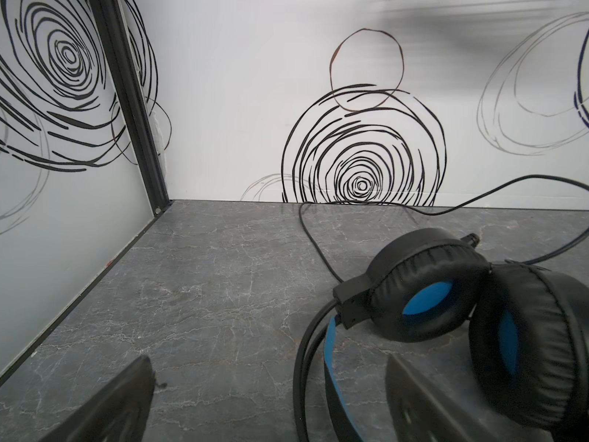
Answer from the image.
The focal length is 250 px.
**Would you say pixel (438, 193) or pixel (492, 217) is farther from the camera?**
pixel (438, 193)

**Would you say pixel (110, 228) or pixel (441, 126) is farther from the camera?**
pixel (441, 126)

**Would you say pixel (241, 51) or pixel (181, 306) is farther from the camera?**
pixel (241, 51)

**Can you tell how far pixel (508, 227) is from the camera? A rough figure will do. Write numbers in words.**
seventeen inches

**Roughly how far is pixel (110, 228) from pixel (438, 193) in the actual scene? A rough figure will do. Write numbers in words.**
twenty-four inches

